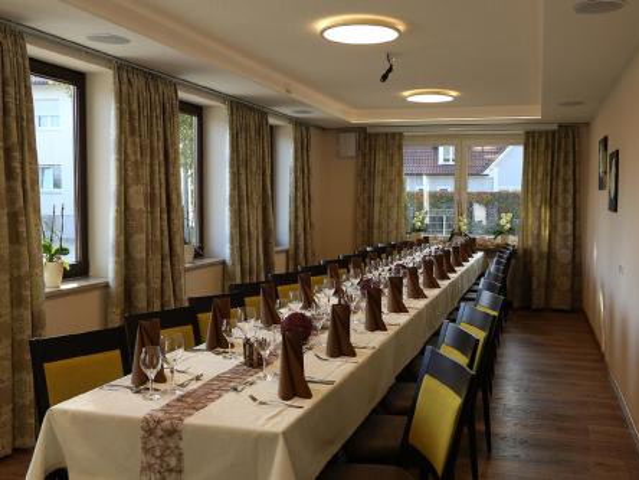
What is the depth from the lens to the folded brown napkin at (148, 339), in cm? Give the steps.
Edge pixels: (138, 321), (146, 384)
True size across the line of sight: about 26.9 cm
Size in the image = sqrt((146 - 138)^2 + (384 - 321)^2) = 64 px
Focal length: about 650 px
Depth = focal length * true size / size in the image = 650 * 26.9 / 64 = 273.2 cm
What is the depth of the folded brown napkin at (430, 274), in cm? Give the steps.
Edge pixels: (425, 256), (432, 288)
True size across the line of sight: about 27.9 cm
Size in the image = sqrt((432 - 425)^2 + (288 - 256)^2) = 33 px
Depth = focal length * true size / size in the image = 650 * 27.9 / 33 = 549.5 cm
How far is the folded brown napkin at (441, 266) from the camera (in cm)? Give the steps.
Edge pixels: (436, 253), (443, 280)
True size across the line of sight: about 25.5 cm
Size in the image = sqrt((443 - 436)^2 + (280 - 253)^2) = 28 px
Depth = focal length * true size / size in the image = 650 * 25.5 / 28 = 592.0 cm
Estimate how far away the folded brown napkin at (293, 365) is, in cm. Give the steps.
Edge pixels: (288, 329), (294, 398)
True size across the line of sight: about 26.2 cm
Size in the image = sqrt((294 - 288)^2 + (398 - 329)^2) = 69 px
Depth = focal length * true size / size in the image = 650 * 26.2 / 69 = 246.8 cm
